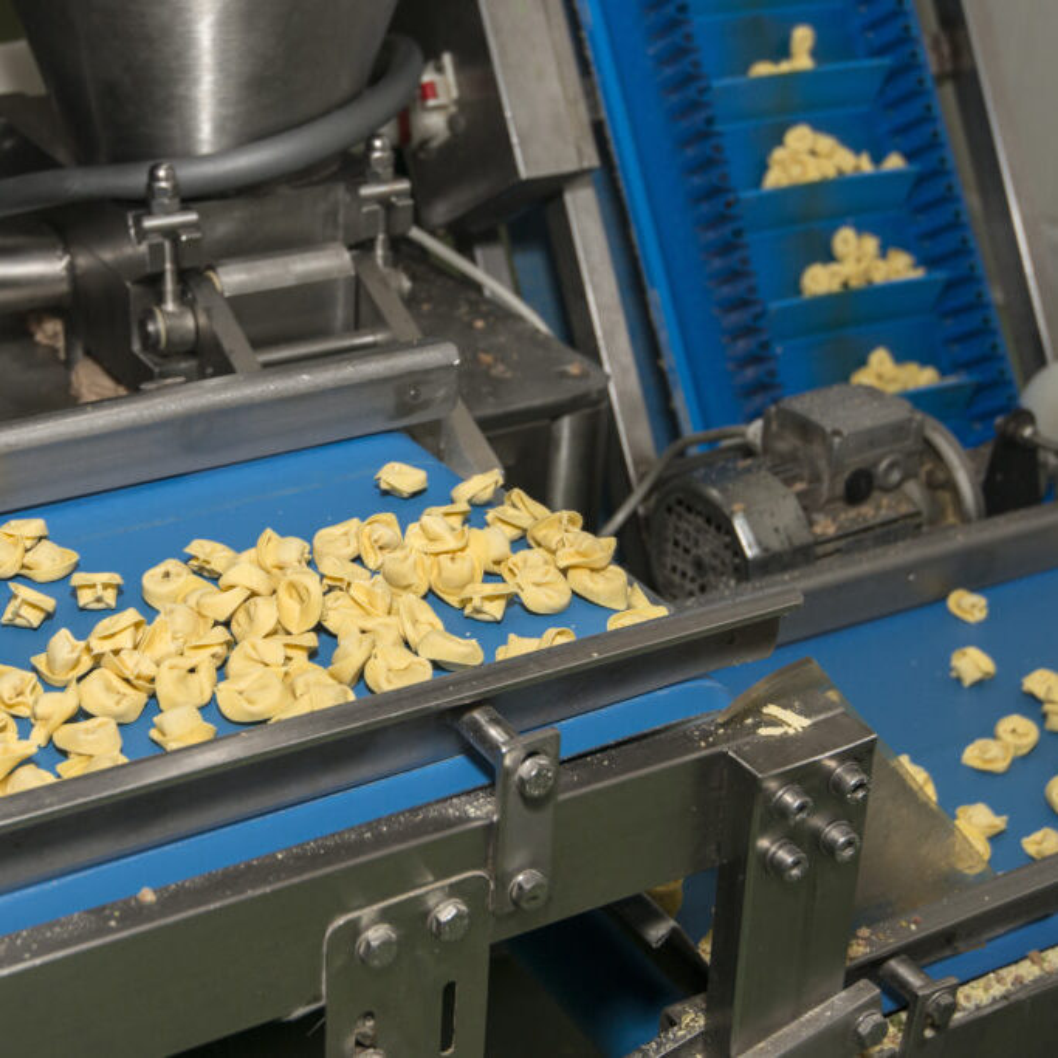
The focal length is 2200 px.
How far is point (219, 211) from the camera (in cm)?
152.4
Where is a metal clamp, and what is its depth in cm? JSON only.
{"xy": [518, 806], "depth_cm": 99.7}
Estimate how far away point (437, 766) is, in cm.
103.6
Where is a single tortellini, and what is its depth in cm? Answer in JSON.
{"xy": [253, 697], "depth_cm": 105.5}
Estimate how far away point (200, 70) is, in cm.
145.0
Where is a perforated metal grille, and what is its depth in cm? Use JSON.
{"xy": [694, 547], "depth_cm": 169.2}
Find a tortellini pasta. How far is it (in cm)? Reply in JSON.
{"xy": [110, 697], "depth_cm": 105.3}
